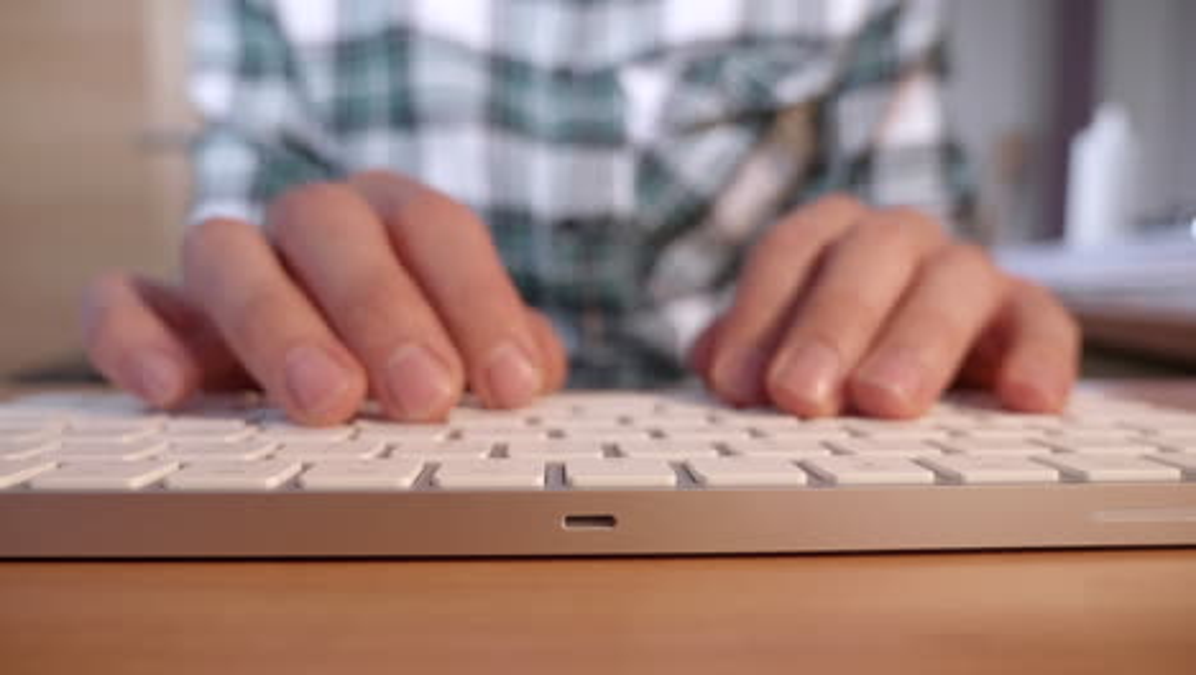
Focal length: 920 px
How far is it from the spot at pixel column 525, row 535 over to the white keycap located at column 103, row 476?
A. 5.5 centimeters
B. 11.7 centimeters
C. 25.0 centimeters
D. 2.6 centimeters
A. 5.5 centimeters
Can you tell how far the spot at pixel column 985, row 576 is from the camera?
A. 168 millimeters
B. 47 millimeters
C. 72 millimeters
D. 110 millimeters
D. 110 millimeters
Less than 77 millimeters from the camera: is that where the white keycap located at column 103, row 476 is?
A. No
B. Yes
A. No
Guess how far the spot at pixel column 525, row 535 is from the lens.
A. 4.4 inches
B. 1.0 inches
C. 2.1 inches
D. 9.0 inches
A. 4.4 inches
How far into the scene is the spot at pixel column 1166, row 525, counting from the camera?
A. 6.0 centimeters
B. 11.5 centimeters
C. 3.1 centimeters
B. 11.5 centimeters
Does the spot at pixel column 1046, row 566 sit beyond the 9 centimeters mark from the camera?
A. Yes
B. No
A. Yes
